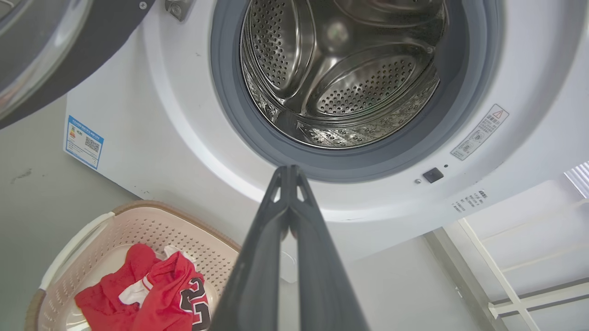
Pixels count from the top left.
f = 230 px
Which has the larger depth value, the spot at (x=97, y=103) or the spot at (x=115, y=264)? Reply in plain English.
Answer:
The spot at (x=115, y=264), it's more distant.
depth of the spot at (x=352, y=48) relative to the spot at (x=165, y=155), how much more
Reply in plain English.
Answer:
It's 8 in deeper.
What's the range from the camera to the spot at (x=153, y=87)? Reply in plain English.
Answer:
Roughly 12 in.
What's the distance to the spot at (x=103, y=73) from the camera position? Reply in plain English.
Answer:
Maybe 12 in.
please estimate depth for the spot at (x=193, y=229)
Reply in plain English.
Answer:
Looks like 17 in.
